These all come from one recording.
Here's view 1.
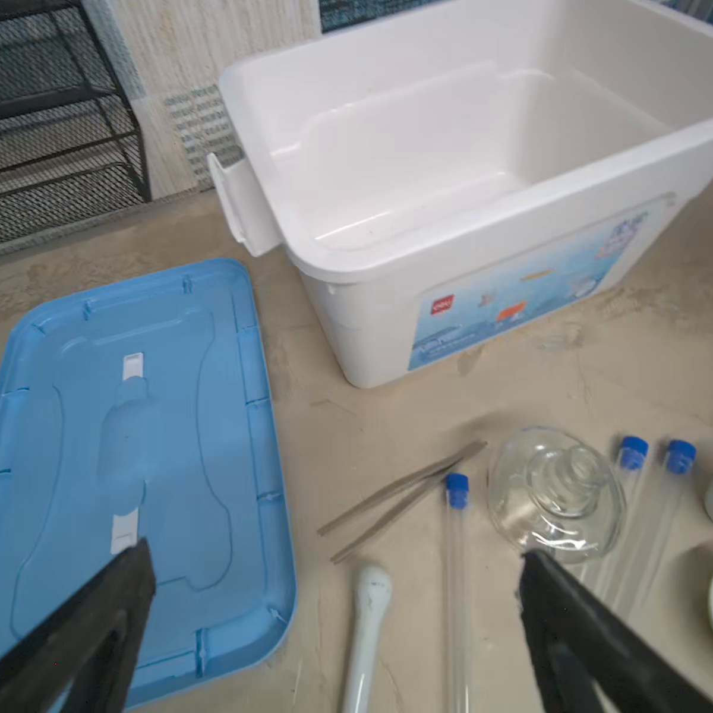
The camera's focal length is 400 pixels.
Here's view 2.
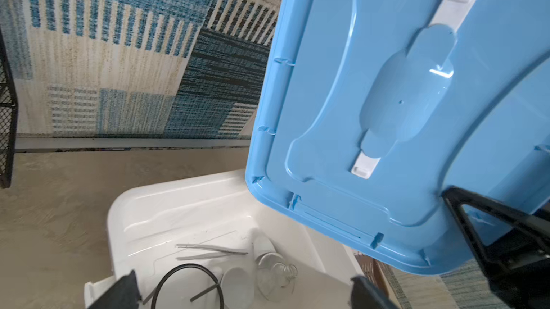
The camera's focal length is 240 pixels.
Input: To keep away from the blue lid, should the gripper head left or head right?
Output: left
